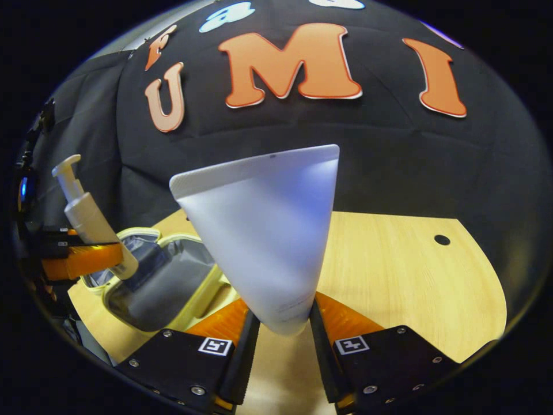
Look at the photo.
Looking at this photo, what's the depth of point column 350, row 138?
About 0.406 m
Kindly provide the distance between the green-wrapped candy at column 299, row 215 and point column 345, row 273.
Not in view
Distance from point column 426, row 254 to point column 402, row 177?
About 0.234 m
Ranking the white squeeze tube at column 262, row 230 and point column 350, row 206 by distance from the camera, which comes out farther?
Point column 350, row 206
